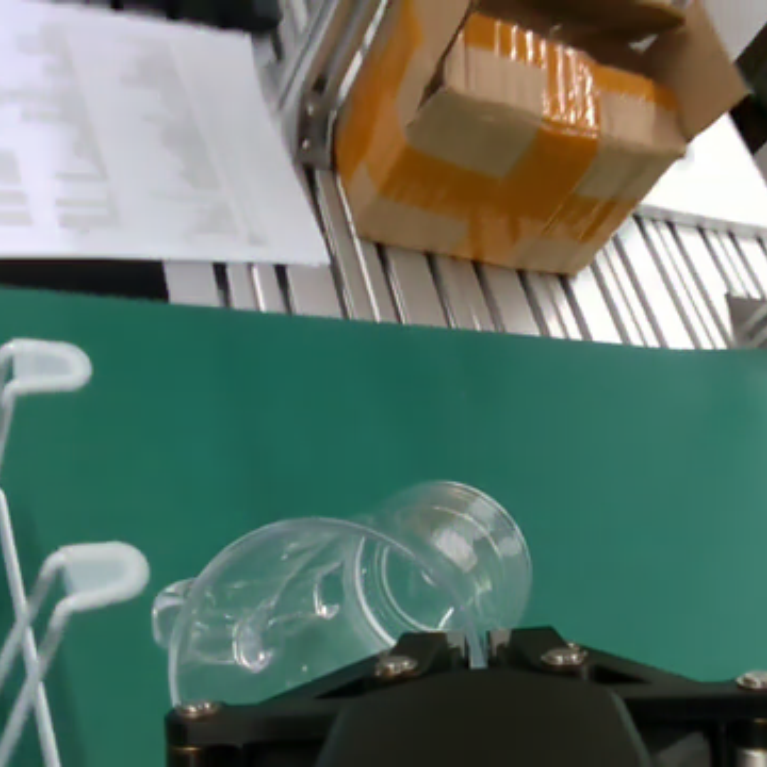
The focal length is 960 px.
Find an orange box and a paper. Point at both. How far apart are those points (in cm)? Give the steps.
Orange box: at (531, 105), depth ≈ 61.0 cm
Paper: at (94, 150), depth ≈ 60.0 cm
Difference across the image ≈ 27.3 cm
Depth difference = 61.0 - 60.0 = 1.0 cm
Distance = sqrt(difference across the image^2 + depth difference^2) = sqrt(27.3^2 + 1.0^2) = 27.3 cm
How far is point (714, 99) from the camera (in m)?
0.68
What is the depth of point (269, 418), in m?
0.55
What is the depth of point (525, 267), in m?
0.74
